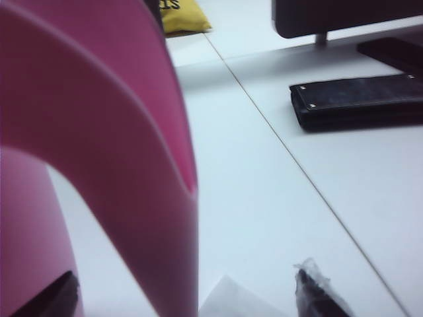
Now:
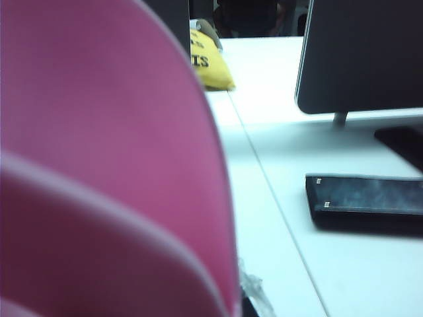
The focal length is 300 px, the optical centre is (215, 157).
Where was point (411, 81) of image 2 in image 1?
out of view
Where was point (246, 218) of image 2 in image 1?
[234, 133]
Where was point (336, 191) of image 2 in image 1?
[321, 93]
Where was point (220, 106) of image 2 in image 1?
[196, 47]
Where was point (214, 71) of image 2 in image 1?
[186, 13]
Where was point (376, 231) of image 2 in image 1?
[365, 125]
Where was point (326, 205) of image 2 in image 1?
[312, 106]
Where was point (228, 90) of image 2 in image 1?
[204, 31]
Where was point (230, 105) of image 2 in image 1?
[208, 44]
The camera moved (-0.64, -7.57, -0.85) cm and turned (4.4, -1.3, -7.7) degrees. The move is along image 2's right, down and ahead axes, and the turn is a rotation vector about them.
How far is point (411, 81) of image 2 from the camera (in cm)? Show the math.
Match in image 1: out of view, so can't triangulate
Depth by eye ~ 55.6 cm
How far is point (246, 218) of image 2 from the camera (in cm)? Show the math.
Match in image 1: (234, 133)
Lens distortion: small
Corrected for the turn = (234, 133) rotated by (-4.4, 1.3, 7.7) degrees = (242, 159)
Shift in y = 159 - 218 = -59 px
Pixels from centre = 159 - 157 = 2 px
Depth = (focal length * move down - pixels from centre * move ahead) / shift = (300 * (-7.57) - 2 * (-0.85)) / (-59) = (-2271 - (-1.7)) / (-59) = -2269.3 / (-59) = 38.5 cm
